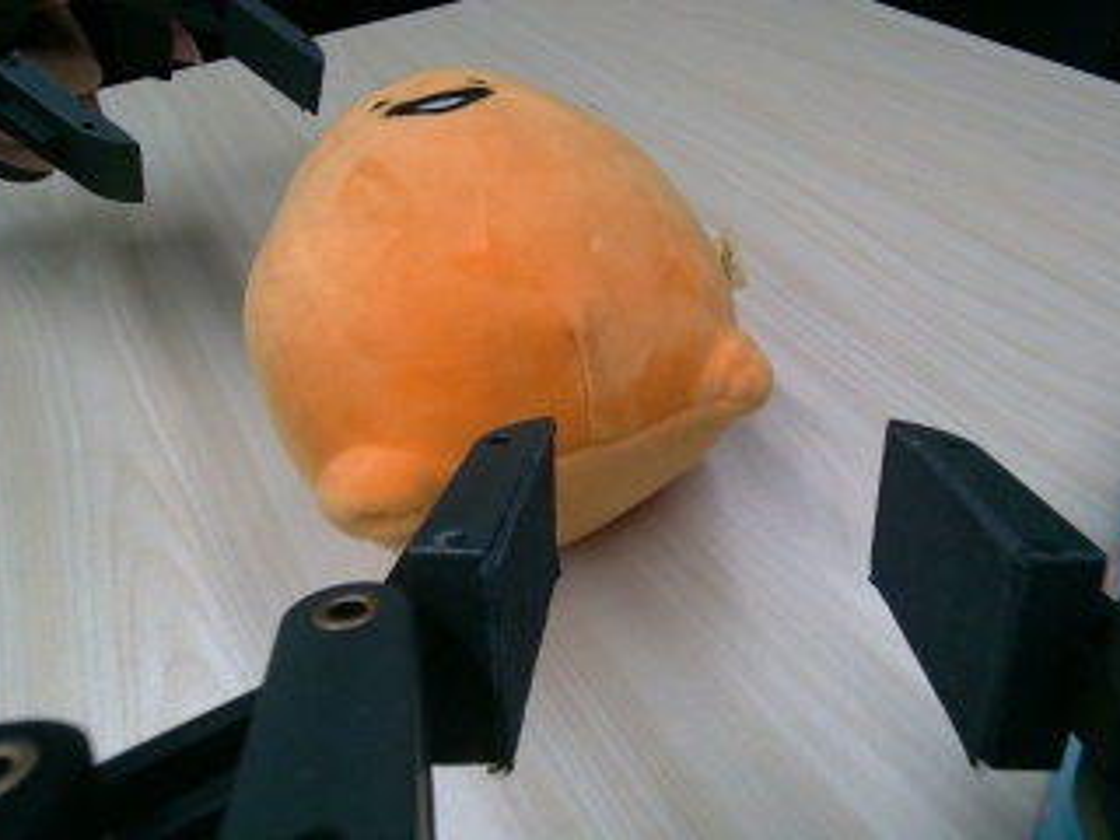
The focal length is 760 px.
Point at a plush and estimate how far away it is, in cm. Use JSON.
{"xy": [491, 288], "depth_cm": 16.4}
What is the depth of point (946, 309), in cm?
29.8
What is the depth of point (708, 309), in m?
0.187
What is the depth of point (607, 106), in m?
0.438
